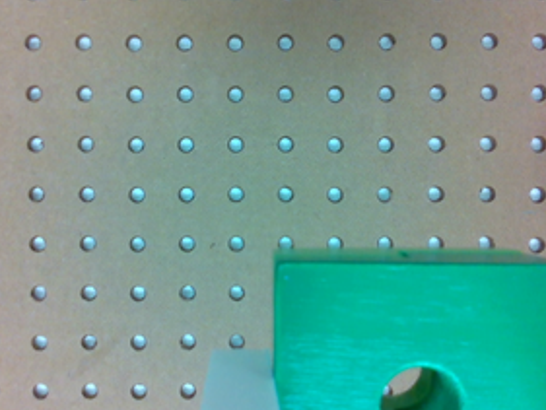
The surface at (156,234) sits twenty-nine centimetres from the camera.
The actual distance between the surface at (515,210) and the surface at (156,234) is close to eighteen centimetres.
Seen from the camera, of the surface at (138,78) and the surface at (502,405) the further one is the surface at (138,78).
